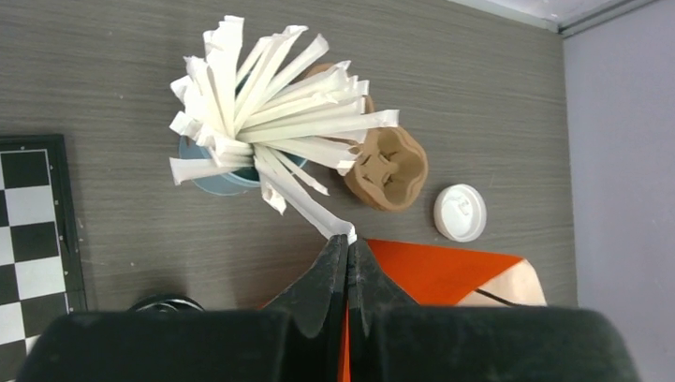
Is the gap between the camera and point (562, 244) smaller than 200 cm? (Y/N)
Y
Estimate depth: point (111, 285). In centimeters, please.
approx. 44.4 cm
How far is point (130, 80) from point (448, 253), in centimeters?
approx. 40.3 cm
